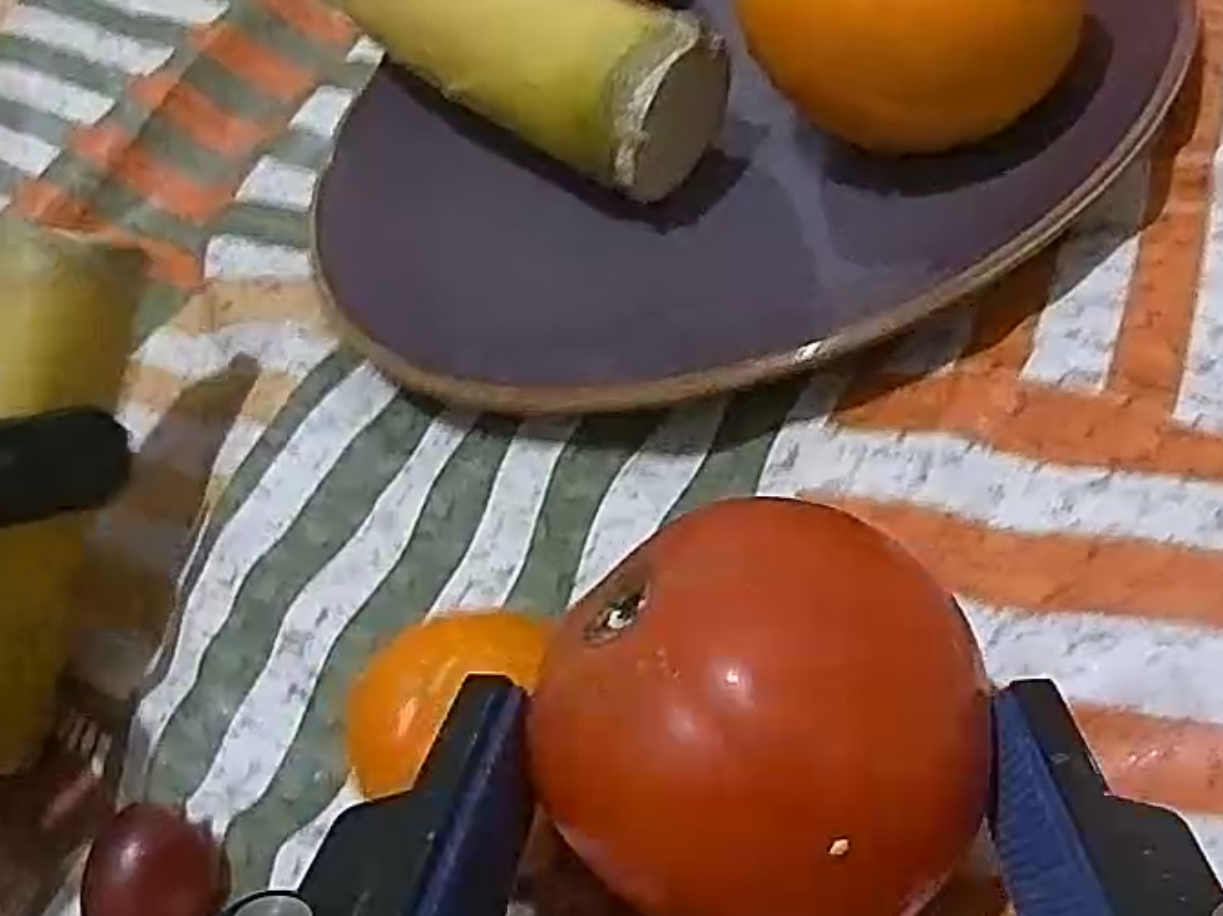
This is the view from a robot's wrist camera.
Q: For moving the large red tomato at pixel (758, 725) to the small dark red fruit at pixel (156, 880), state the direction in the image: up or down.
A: down
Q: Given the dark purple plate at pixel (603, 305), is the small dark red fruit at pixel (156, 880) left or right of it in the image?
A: left
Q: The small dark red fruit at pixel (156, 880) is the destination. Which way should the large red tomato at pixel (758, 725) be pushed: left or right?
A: left
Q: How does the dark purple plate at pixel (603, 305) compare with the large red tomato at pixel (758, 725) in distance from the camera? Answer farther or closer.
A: farther
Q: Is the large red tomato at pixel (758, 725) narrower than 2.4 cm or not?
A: no
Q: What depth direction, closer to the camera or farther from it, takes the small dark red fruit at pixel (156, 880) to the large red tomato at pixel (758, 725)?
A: closer
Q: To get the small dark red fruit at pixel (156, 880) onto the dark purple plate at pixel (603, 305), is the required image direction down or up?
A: up
